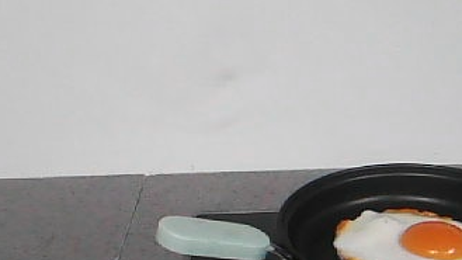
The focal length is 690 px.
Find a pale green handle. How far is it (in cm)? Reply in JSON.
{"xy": [187, 235], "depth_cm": 36.5}
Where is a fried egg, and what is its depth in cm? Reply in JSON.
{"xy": [396, 248], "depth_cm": 42.9}
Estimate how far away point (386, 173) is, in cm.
49.9
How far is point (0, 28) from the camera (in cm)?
64.9
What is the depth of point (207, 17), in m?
0.648
